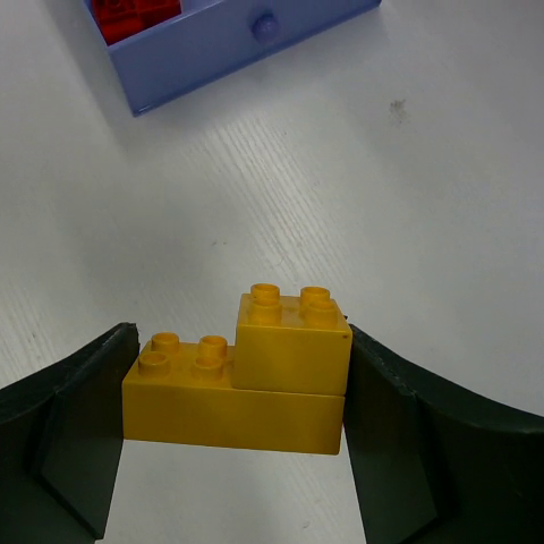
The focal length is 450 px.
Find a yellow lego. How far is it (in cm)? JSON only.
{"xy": [294, 340], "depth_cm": 12.2}
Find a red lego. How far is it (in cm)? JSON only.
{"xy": [121, 19], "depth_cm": 33.1}
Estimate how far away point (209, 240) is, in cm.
32.0
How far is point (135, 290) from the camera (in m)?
0.312
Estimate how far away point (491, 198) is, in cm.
32.8
